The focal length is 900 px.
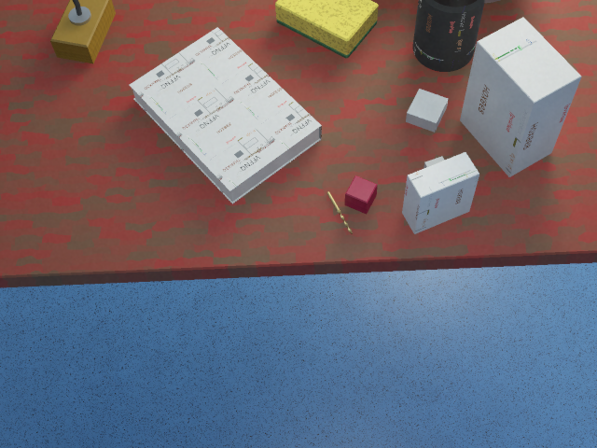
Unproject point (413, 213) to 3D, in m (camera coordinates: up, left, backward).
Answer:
(0.012, -0.128, -0.998)

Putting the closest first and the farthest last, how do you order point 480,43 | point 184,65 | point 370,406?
point 480,43
point 184,65
point 370,406

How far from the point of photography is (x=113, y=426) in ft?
5.870

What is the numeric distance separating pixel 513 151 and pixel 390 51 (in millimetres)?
232

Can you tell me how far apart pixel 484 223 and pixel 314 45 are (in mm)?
329

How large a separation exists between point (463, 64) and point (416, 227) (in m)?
0.245

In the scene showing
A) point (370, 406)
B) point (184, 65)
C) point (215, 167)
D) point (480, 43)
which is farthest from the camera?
point (370, 406)

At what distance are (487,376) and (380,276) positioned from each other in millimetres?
306

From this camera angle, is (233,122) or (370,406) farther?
(370,406)

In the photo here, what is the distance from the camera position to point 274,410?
179.4cm

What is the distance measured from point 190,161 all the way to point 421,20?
325 millimetres

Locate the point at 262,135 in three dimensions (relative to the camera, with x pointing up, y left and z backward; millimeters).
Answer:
(104, 43, -1064)

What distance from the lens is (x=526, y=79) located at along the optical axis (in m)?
0.944

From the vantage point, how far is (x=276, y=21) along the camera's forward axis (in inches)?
46.58

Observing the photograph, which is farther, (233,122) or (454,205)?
(233,122)

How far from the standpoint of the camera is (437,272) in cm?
192.8

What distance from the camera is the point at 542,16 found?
1175mm

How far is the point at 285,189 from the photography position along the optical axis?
1061 millimetres

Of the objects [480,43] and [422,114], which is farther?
[422,114]

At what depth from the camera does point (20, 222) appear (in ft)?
3.450

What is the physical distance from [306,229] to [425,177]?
0.511 feet

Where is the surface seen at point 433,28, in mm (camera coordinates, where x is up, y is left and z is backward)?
(232, -160, -1068)

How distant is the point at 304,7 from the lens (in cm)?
114.8
